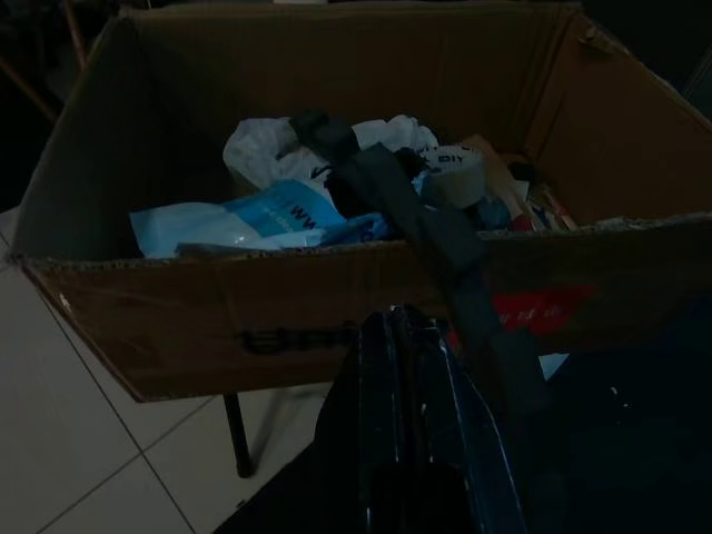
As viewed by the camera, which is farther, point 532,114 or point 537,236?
point 532,114

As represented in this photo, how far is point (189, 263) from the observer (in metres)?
0.241

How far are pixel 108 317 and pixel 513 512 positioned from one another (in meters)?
0.271

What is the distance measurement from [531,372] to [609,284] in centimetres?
18.2

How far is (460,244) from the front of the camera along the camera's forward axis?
214 mm

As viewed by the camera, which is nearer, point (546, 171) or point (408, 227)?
point (408, 227)

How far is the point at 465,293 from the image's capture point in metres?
0.221

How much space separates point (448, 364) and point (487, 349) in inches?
4.76

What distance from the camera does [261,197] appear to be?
1.268 ft

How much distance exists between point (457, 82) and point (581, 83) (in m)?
0.132

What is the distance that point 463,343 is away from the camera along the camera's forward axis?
0.710ft

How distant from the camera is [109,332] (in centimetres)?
28.3

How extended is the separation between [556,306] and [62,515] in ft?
2.660

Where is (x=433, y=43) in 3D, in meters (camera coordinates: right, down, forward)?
(0.078, -0.242, 0.484)

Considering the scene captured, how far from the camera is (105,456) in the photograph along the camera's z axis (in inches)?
30.16

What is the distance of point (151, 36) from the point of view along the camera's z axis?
431 millimetres

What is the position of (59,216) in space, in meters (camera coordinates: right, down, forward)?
(-0.189, -0.033, 0.281)

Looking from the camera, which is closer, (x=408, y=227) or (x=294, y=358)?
(x=408, y=227)

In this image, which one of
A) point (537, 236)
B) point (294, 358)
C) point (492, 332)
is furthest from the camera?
point (294, 358)

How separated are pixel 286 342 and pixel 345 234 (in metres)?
0.094

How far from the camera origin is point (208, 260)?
242 mm

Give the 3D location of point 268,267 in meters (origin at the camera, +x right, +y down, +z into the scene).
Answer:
(-0.052, 0.000, 0.255)

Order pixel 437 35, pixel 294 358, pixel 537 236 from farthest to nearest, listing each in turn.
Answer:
pixel 437 35
pixel 294 358
pixel 537 236
